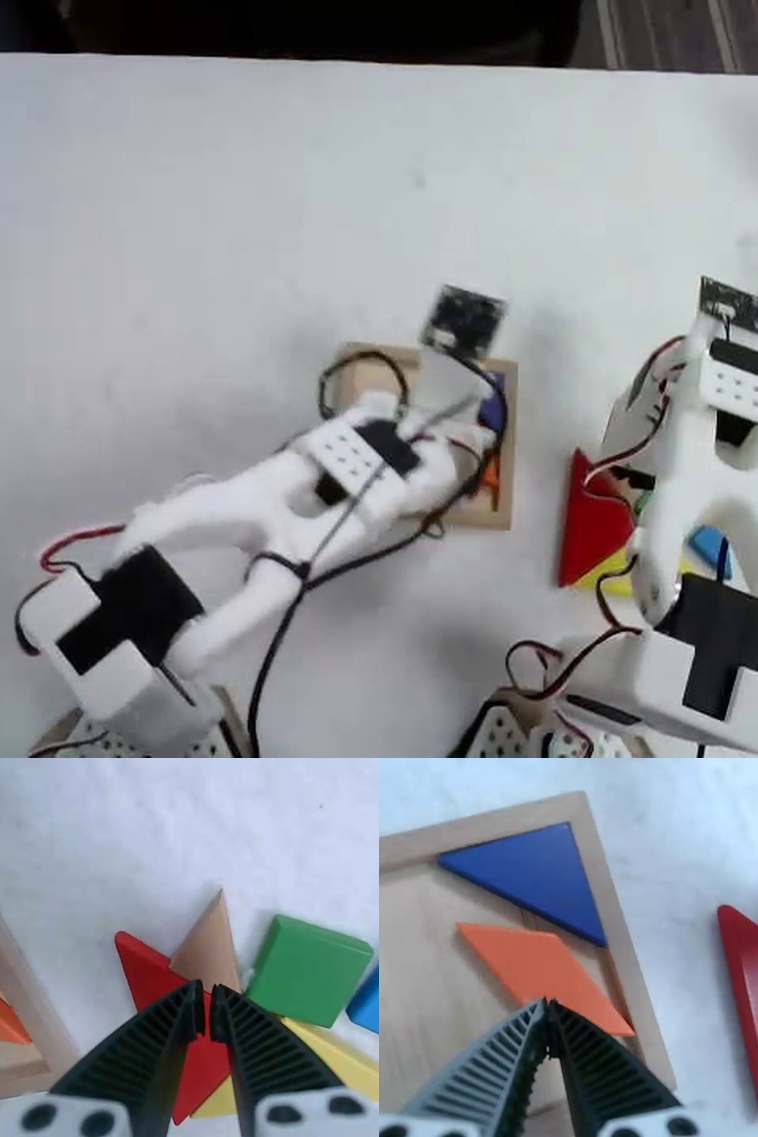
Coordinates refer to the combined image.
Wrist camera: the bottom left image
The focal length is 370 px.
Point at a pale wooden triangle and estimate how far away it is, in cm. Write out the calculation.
Pixel: (208, 944)
Endpoints: (176, 948), (232, 940)
Apparent size = √((232 − 176)² + (948 − 940)²) = 57 px
Actual size ≈ 2.2 cm
Depth = focal length × actual size ÷ apparent size = 370 × 2.2 ÷ 57 = 14.3 cm
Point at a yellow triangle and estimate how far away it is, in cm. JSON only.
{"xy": [360, 1077], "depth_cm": 15.2}
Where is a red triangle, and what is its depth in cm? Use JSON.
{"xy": [145, 976], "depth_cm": 13.9}
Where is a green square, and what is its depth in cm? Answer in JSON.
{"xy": [307, 967], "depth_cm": 13.0}
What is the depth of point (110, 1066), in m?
0.089
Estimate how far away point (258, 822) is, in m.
0.121
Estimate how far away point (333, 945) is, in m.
0.127
